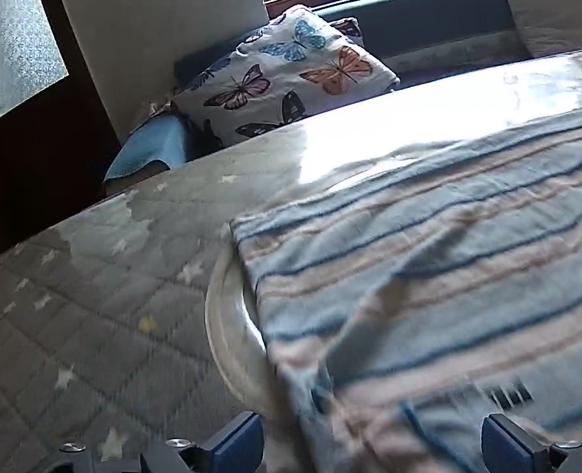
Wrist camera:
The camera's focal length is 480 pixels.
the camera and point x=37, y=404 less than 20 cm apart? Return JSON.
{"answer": false}
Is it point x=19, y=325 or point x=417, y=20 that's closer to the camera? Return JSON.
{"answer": "point x=19, y=325"}
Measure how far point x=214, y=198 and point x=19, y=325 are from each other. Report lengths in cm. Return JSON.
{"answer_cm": 24.4}
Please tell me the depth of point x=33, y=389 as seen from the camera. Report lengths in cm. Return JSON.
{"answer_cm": 33.2}
